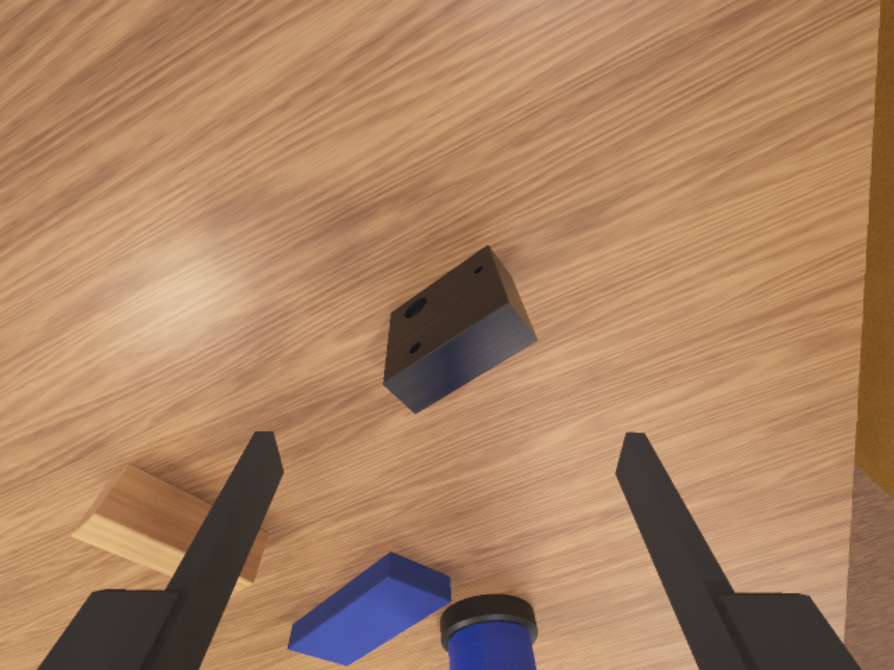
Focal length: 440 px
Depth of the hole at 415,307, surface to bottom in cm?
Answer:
0.3 cm
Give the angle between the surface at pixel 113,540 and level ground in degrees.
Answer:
0 deg
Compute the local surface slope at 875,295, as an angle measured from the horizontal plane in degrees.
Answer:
90 deg
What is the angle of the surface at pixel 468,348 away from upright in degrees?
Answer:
90 deg
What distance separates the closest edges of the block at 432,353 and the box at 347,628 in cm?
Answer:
20.1 cm
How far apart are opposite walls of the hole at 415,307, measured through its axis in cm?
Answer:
1.4 cm
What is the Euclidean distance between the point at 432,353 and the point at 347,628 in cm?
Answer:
32.0 cm
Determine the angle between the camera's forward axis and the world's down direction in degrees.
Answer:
33 deg
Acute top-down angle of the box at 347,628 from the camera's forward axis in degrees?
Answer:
46 deg
